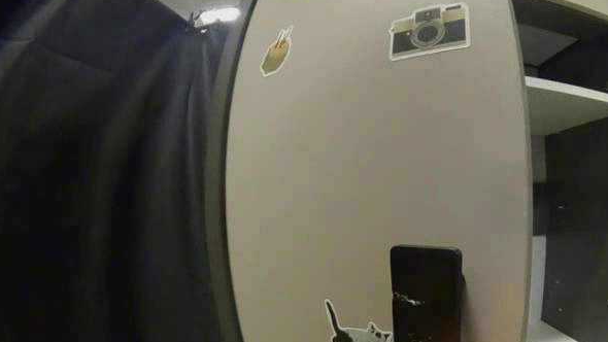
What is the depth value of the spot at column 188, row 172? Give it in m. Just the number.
0.758
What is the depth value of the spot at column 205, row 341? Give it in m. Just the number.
0.659
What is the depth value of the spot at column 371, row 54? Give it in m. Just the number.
0.172
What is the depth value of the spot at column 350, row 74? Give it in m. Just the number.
0.180
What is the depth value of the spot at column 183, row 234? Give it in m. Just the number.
0.723
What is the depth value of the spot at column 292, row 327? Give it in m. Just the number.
0.197
